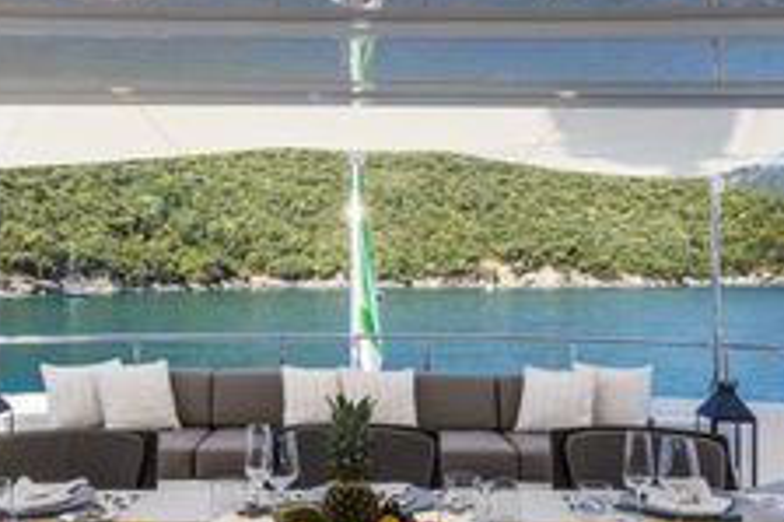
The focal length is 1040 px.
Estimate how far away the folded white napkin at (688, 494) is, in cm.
242.0
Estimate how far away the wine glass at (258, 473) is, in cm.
232.0
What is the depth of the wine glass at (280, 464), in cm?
234.9
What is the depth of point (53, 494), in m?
2.44
